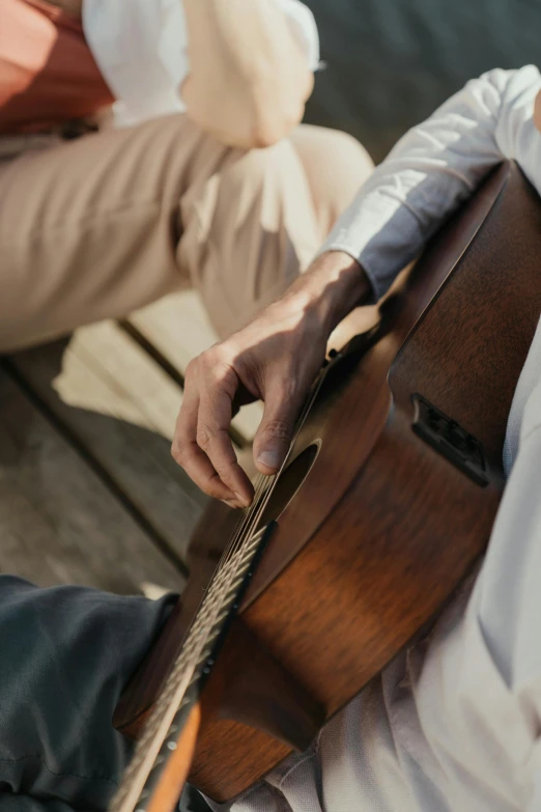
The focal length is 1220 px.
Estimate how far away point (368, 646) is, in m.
0.976
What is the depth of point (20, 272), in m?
1.573
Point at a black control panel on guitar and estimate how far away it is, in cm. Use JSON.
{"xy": [450, 440], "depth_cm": 99.3}
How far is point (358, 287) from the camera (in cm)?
133.1
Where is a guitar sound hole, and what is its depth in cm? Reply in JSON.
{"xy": [288, 484], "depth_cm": 111.6}
